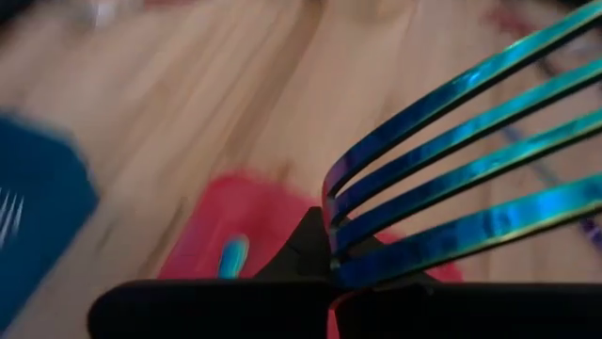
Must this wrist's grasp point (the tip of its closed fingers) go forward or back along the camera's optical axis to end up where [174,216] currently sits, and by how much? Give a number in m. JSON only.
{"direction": "forward", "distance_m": 0.143}

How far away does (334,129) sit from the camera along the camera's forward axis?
0.326 metres

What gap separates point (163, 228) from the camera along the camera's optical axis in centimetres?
24.6

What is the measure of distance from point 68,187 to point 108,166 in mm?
65

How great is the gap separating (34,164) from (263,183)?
0.181 m

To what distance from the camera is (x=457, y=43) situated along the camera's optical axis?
17.27 inches

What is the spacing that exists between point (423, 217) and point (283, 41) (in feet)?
0.842

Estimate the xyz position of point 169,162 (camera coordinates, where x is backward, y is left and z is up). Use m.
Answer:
(-0.272, 0.119, 0.009)

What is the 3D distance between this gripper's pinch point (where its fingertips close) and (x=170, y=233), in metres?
0.182

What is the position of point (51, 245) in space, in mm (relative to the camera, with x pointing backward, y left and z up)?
(-207, 173, -50)

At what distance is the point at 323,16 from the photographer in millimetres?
404

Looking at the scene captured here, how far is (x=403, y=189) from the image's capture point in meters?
0.311

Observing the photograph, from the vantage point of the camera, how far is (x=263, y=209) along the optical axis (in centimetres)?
27.0

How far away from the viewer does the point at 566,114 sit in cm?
41.7

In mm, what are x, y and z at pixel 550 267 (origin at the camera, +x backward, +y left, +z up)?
(-304, -251, -97)

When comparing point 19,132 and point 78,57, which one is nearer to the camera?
point 19,132

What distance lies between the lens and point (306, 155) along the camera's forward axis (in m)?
0.304

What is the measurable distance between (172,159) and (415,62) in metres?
0.324

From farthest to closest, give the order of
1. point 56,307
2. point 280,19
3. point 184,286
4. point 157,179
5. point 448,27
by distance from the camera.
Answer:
1. point 448,27
2. point 280,19
3. point 157,179
4. point 56,307
5. point 184,286

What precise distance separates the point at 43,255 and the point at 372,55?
1.258ft

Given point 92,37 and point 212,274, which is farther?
point 92,37

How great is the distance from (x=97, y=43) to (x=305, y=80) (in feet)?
0.721

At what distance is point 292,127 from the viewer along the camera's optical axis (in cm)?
31.5

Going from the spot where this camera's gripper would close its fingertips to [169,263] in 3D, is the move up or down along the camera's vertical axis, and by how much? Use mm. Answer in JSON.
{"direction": "down", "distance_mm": 52}

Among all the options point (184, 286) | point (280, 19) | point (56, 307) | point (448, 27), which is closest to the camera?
point (184, 286)

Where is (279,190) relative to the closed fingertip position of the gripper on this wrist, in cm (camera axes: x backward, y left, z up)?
(-17.2, 3.1, 0.2)

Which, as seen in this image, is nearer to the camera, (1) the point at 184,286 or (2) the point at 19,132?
(1) the point at 184,286
